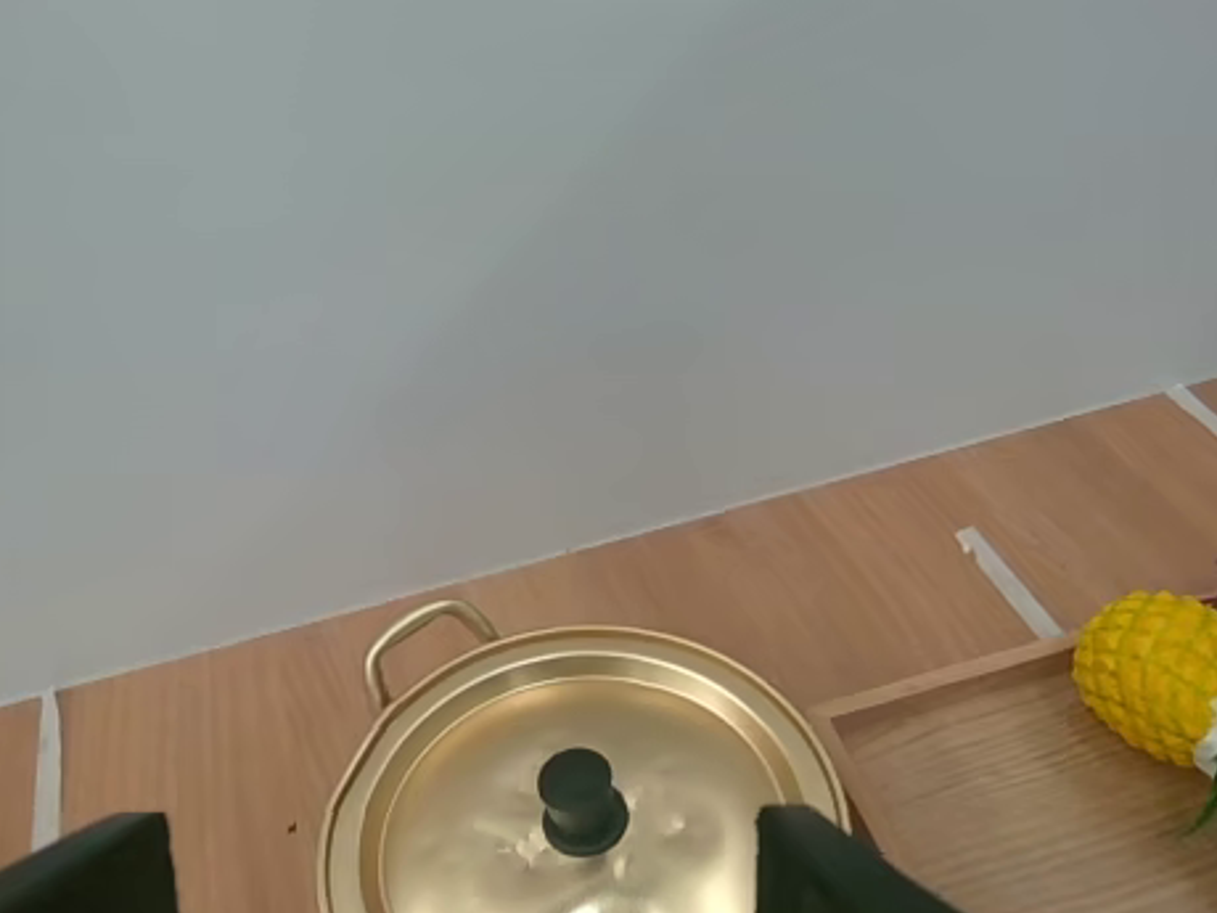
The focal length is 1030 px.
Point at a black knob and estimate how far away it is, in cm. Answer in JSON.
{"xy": [575, 779], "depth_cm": 31.4}
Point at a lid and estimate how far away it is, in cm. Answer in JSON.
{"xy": [541, 837], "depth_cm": 32.8}
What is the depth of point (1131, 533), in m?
0.500
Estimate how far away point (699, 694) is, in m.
0.371
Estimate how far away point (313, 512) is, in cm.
46.7
